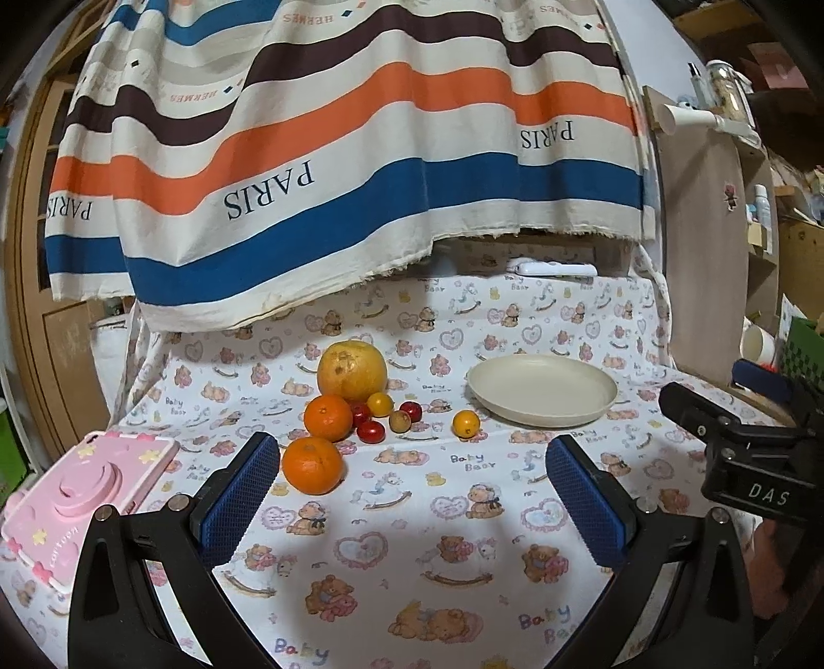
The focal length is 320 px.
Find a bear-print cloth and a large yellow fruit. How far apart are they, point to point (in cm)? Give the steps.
Bear-print cloth: pixel (447, 553), depth ≈ 17.1 cm
Large yellow fruit: pixel (350, 368), depth ≈ 35.7 cm
Difference in the image plane ≈ 14.2 cm
Depth difference = 35.7 − 17.1 = 18.6 cm
Total distance = √(difference in the image plane² + depth difference²) = √(14.2² + 18.6²) = 23.4 cm
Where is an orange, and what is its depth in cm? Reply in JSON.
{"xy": [310, 461], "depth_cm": 21.9}
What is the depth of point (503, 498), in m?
0.22
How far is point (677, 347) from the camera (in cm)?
45.4
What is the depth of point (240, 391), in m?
0.41
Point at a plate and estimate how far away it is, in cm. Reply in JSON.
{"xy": [542, 391], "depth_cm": 38.3}
